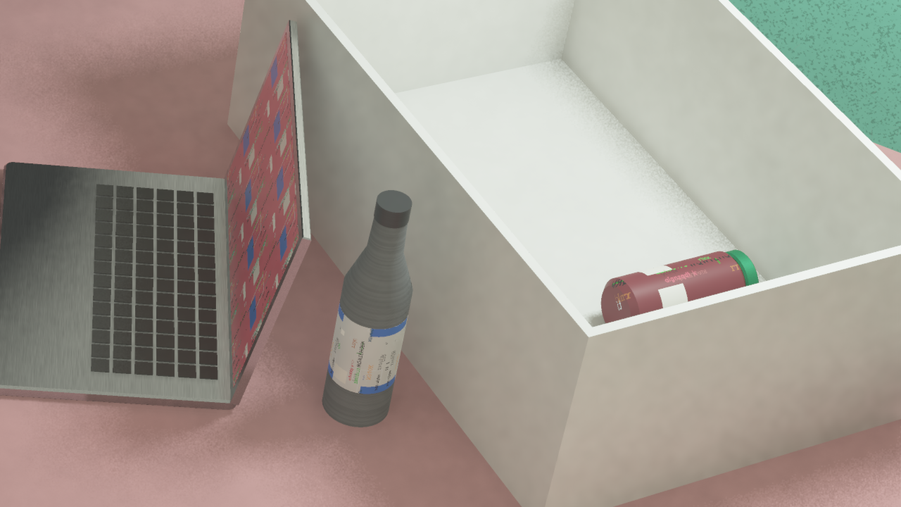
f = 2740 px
A gripper closing on the bottle needs an opening of about 6 centimetres.
The camera is separated from the laptop by 252 centimetres.
